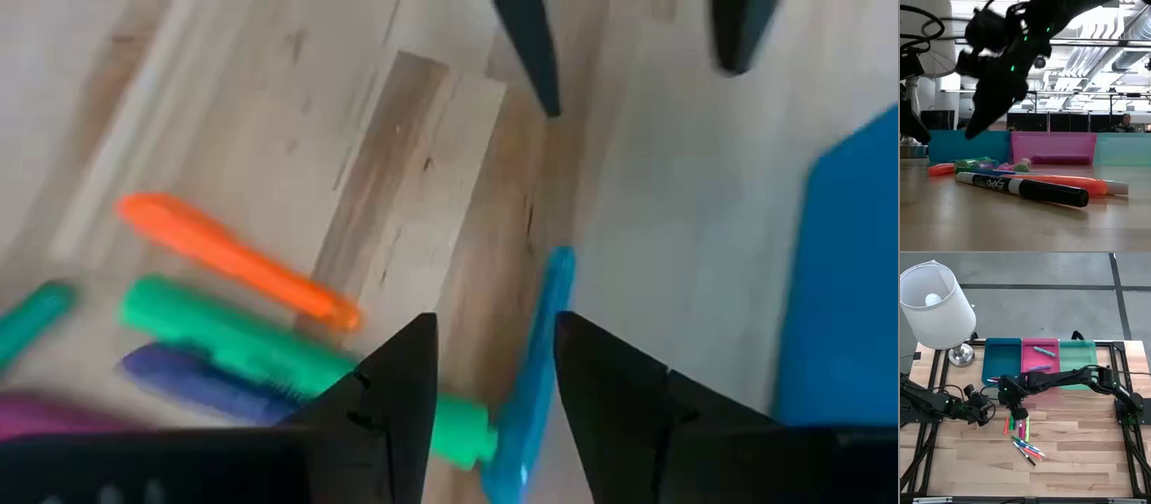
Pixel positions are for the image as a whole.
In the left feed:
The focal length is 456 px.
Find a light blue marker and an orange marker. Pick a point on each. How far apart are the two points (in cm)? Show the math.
Light blue marker: at (531, 367), depth ≈ 15.0 cm
Orange marker: at (231, 255), depth ≈ 14.7 cm
Gap across the image ≈ 10.5 cm
Depth gap = 15.0 − 14.7 = 0.3 cm
Total distance = √(gap across the image² + depth gap²) = √(10.5² + 0.3²) = 10.5 cm
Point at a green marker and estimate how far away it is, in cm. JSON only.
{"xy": [289, 360], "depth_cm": 13.7}
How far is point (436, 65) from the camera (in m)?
0.17
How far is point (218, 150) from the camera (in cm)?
16.2
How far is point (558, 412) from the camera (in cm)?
15.4
